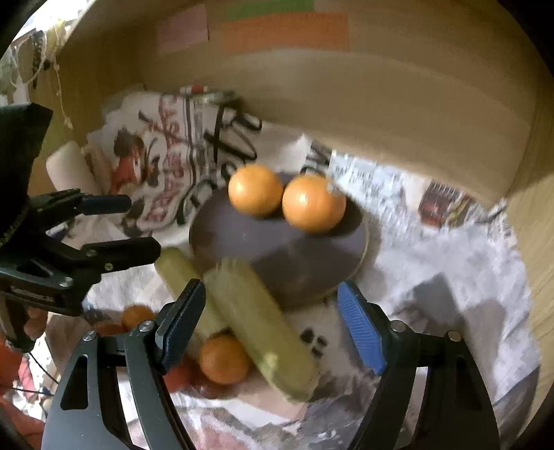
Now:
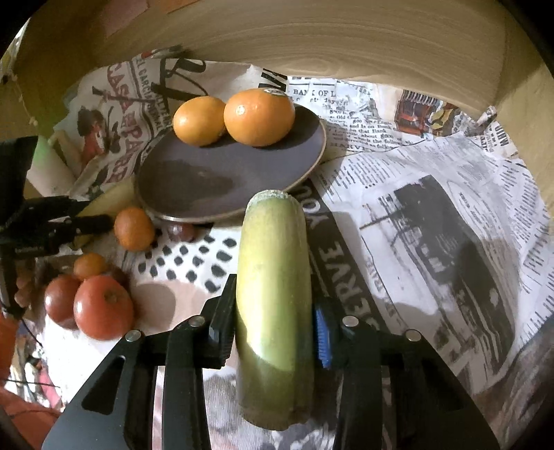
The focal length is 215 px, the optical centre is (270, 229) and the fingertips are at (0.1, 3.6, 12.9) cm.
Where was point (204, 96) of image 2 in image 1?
[257, 162]
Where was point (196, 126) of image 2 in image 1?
[253, 199]
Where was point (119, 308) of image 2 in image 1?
[185, 370]
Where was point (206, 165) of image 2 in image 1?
[259, 240]
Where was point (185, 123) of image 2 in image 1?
[242, 191]
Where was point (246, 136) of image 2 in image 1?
[303, 224]
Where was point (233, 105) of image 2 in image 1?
[295, 191]
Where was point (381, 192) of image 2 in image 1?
[403, 288]
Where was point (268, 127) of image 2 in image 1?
[324, 220]
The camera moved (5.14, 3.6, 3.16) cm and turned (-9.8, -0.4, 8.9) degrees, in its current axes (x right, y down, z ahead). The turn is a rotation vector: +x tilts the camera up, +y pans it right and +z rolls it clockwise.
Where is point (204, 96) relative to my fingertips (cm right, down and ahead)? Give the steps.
Same point in image 1: (257, 162)
Lens distortion: too large to triangulate
Depth by eye ~ 19.7 cm
Right of the camera ~ -7.4 cm
Down from the camera ~ -14.7 cm
Offset = (right, down, depth) - fingertips = (-7.4, -14.7, 19.7) - (0.1, 3.6, 12.9) = (-7.5, -18.3, 6.8) cm
Between the fingers? no
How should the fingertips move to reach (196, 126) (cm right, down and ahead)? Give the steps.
Same point in image 1: (253, 199)
Lens distortion: too large to triangulate
Depth by eye ~ 18.8 cm
Right of the camera ~ -7.4 cm
Down from the camera ~ -10.3 cm
Offset = (right, down, depth) - fingertips = (-7.4, -10.3, 18.8) - (0.1, 3.6, 12.9) = (-7.5, -13.9, 5.9) cm
Between the fingers? no
